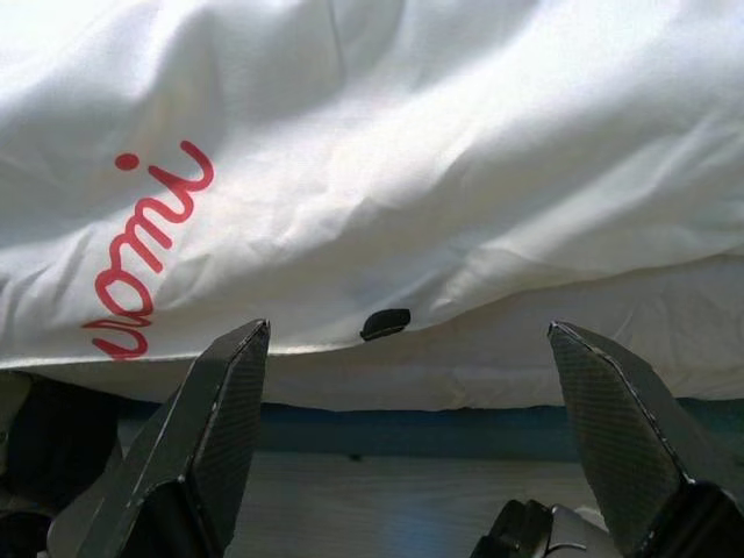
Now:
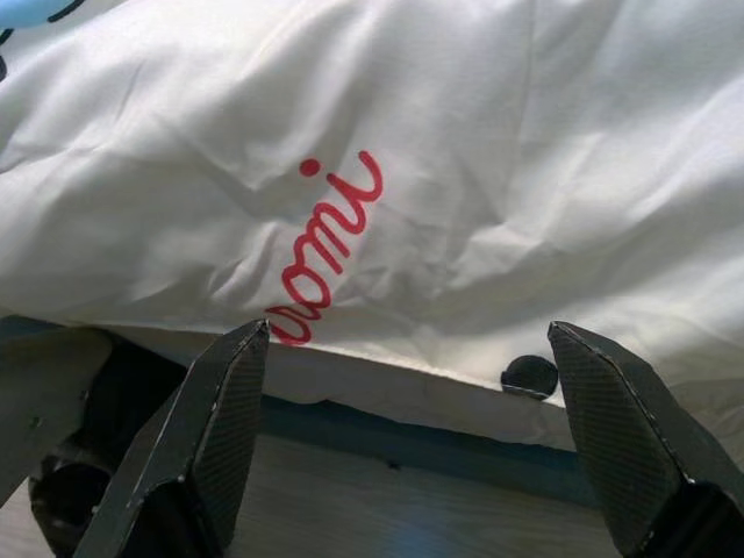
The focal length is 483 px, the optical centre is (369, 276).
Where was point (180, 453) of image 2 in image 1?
on the gripper
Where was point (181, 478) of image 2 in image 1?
on the gripper
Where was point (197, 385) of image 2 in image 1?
on the gripper
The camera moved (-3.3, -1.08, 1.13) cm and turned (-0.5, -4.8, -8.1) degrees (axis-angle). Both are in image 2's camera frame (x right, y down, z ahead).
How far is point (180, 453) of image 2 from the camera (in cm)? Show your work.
Same point in image 1: it moves with the camera, so can't triangulate
Depth: about 7.0 cm
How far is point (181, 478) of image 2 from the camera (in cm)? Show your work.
Same point in image 1: it moves with the camera, so can't triangulate
Depth: about 6.7 cm
